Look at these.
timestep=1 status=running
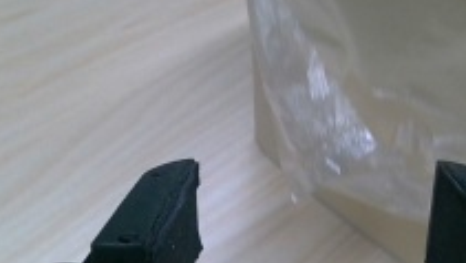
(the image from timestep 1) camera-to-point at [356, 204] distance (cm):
22.2
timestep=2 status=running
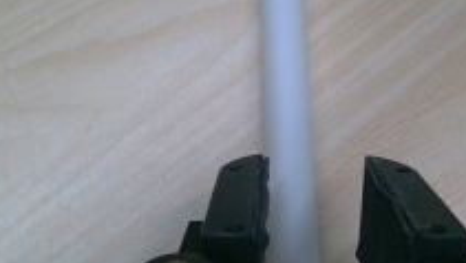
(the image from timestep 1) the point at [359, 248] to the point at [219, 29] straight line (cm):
18.3
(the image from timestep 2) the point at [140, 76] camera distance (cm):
13.8
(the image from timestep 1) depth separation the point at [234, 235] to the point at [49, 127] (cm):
4.8
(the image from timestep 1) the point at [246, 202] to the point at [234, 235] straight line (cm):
2.0
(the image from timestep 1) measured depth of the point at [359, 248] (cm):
22.5
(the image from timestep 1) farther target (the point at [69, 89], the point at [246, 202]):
point at [69, 89]
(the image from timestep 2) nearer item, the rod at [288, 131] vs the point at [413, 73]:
rod at [288, 131]
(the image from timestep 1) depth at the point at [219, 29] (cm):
33.8
